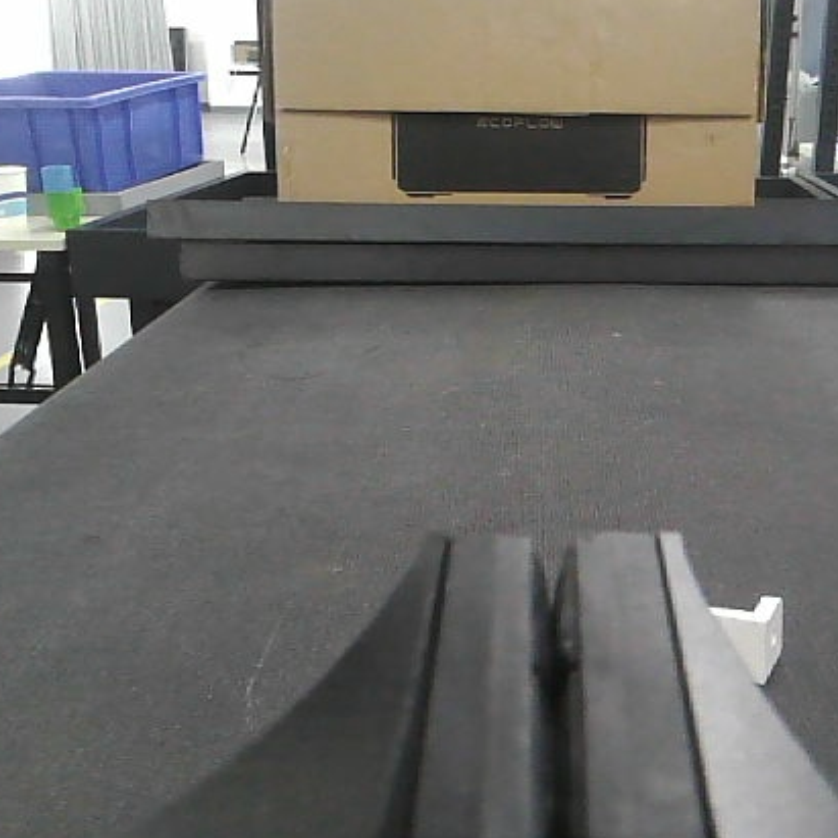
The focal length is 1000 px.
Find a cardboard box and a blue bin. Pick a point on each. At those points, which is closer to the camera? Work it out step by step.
Cardboard box: at (437, 88), depth ≈ 93.2 cm
Blue bin: at (129, 129), depth ≈ 155.6 cm
Comparison: 93.2 < 155.6
Closer to the camera: cardboard box
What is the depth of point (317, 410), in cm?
64.9
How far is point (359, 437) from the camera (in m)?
0.608
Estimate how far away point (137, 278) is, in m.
1.334
